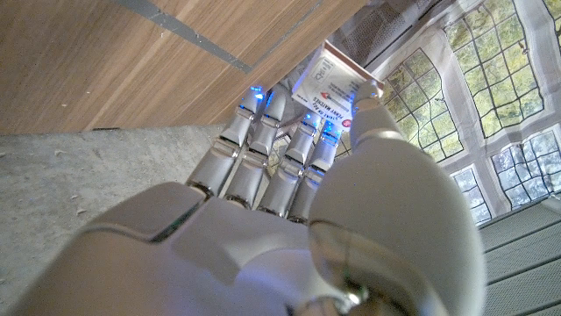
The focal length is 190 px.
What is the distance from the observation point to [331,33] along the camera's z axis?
67.6cm

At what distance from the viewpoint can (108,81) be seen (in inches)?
10.26

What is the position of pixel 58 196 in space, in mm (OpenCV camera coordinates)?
(-289, 37, 249)

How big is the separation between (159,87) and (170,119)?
0.435ft

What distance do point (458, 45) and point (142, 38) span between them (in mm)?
762

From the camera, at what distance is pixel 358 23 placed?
2.131 ft

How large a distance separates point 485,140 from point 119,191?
0.966 m

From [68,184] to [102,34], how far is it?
19.1 centimetres

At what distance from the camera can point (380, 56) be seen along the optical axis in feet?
2.063

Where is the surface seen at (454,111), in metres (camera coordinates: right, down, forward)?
(0.530, -0.152, 0.606)

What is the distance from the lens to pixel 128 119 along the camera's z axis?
35.7 cm

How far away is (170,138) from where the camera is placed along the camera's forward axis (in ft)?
1.550

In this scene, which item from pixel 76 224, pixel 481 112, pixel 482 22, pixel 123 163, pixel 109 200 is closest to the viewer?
pixel 76 224

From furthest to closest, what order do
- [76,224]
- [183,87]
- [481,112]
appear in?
[481,112] > [183,87] > [76,224]

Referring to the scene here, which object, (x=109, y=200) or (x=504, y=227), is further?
(x=504, y=227)

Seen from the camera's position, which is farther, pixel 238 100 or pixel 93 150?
pixel 238 100

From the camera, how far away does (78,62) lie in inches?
8.54

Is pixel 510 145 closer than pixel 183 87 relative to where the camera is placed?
No

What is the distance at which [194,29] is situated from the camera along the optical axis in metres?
0.280

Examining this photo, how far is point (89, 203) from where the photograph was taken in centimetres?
27.4

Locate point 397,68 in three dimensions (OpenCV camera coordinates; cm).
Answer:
(36.0, -28.1, 61.8)

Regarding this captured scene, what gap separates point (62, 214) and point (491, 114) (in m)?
1.001
